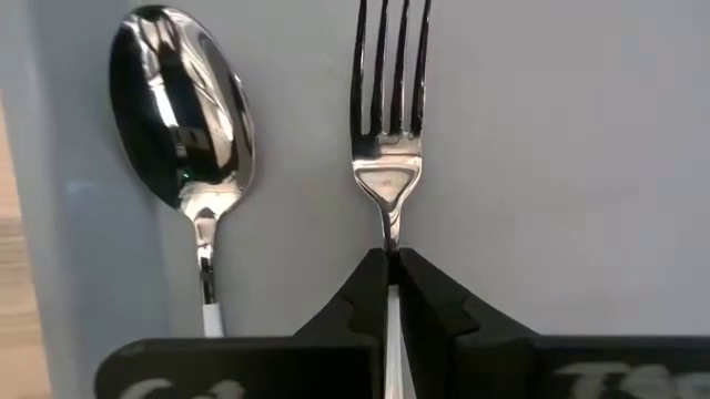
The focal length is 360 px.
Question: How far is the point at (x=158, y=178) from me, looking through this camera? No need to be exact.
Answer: 9 centimeters

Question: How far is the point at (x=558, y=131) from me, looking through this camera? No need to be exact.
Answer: 12 centimeters

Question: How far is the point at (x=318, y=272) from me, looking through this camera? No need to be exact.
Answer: 11 centimeters

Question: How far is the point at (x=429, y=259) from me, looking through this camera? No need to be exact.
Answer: 11 centimeters

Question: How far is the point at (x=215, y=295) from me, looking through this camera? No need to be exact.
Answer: 11 centimeters

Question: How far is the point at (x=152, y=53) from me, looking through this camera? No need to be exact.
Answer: 8 centimeters

